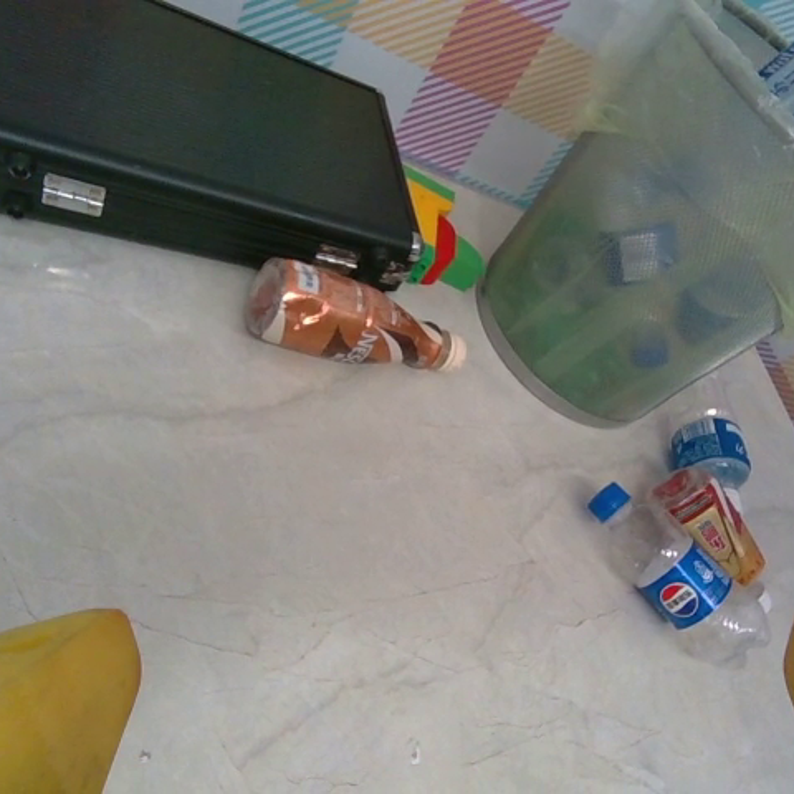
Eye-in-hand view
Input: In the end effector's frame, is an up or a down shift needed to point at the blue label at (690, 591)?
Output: Down
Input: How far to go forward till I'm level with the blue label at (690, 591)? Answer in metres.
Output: 0.291m
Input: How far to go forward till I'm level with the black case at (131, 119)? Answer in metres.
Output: 0.368m
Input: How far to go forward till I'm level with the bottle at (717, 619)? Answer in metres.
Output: 0.289m
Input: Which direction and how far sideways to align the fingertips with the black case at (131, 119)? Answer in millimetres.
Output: Left: 201mm
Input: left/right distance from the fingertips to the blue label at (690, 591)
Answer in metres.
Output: Right: 0.170m
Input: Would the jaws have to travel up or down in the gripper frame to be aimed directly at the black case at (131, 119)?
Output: Up
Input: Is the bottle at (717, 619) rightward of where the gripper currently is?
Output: Yes
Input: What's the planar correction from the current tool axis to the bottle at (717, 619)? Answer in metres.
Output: Right: 0.193m, down: 0.283m
